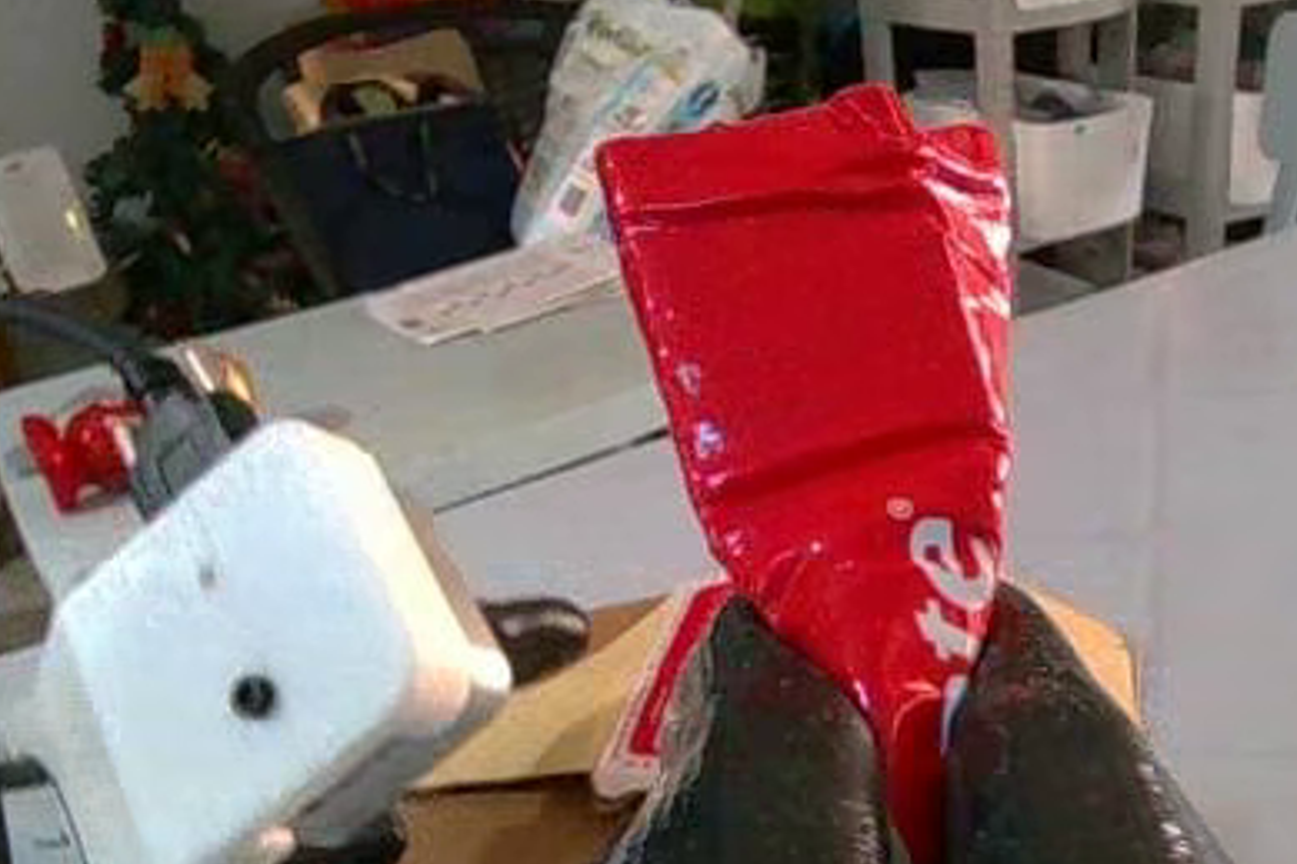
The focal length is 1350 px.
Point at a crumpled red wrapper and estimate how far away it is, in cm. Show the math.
Location: (818, 331)
Edge pixels: (701, 525), (1010, 455)
Span in the image = √((1010 − 701)² + (525 − 455)²) = 317 px
Physical span ≈ 2.1 cm
Distance from the camera = focal length × physical span ÷ span in the image = 1350 × 2.1 ÷ 317 = 8.9 cm
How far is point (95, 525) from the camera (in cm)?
109.0
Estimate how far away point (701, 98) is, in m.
1.66
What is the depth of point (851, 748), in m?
0.07
